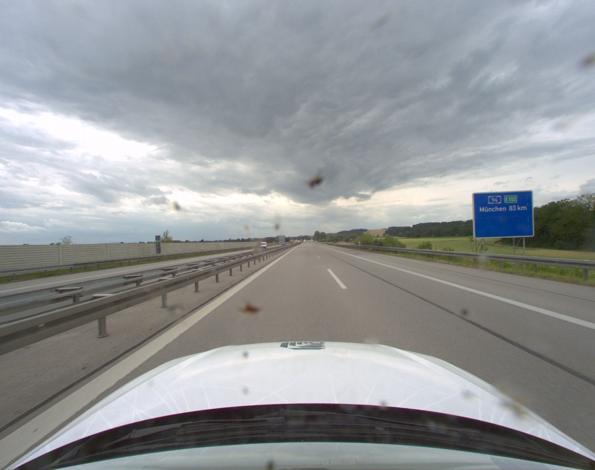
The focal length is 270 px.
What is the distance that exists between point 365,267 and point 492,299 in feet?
27.3

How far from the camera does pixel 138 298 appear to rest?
4973 mm

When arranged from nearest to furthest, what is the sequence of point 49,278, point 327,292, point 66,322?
1. point 66,322
2. point 327,292
3. point 49,278

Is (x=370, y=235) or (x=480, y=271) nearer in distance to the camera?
(x=480, y=271)

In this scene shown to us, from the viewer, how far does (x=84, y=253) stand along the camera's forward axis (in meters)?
23.9

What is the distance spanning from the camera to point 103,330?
4687 millimetres

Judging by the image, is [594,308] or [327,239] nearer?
[594,308]

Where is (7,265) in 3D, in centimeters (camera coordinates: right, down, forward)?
(-1898, 196, 1783)

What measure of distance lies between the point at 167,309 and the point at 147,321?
3.39ft

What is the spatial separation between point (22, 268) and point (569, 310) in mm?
25292

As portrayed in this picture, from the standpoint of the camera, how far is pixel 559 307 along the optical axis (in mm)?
5743

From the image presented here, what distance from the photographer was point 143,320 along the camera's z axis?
17.5 feet

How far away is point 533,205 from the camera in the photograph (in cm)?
1617

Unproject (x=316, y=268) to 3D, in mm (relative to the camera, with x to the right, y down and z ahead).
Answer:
(1068, 1805, 14696)

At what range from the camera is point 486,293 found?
286 inches

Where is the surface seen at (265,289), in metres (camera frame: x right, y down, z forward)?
(-0.99, 1.71, 8.51)

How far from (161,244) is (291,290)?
3295 centimetres

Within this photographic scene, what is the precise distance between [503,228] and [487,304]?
13.2 meters

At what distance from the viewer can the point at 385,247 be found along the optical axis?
30.5 meters

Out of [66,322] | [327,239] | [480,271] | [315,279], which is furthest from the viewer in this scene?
[327,239]

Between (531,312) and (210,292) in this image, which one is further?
(210,292)

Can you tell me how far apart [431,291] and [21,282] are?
20962 mm

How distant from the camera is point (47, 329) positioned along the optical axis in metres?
3.19
